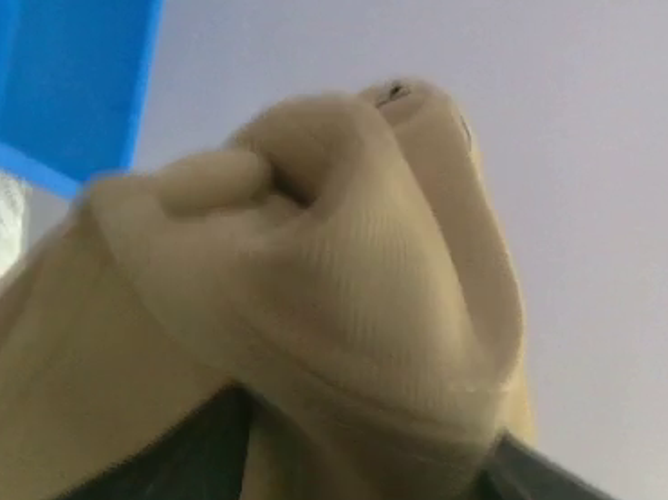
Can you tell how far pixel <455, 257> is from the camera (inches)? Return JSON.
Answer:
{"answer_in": 4.8}
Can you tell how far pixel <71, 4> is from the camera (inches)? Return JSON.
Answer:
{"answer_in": 25.5}
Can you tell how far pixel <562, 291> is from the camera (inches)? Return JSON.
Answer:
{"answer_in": 30.1}
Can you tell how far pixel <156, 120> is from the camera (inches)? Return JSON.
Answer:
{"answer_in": 30.8}
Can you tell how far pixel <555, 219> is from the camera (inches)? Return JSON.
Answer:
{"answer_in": 29.9}
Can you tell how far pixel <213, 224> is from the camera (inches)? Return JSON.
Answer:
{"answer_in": 5.1}
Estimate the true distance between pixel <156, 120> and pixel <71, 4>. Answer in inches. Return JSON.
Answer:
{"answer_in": 6.3}
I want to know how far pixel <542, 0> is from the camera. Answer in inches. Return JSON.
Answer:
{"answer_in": 29.2}
